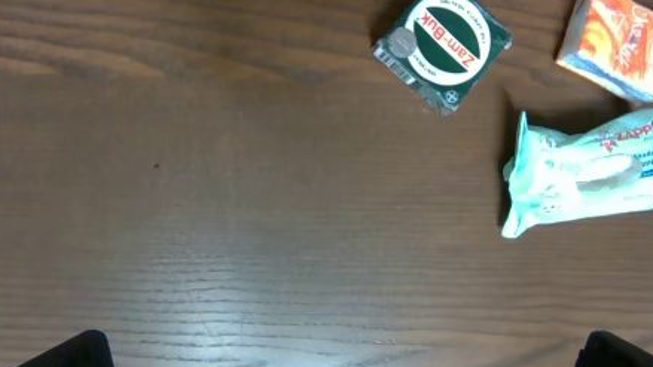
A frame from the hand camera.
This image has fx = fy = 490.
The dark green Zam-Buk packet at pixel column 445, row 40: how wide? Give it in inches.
Around 2.4 inches across.
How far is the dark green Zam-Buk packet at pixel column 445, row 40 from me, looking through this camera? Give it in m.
Maybe 0.297 meters.
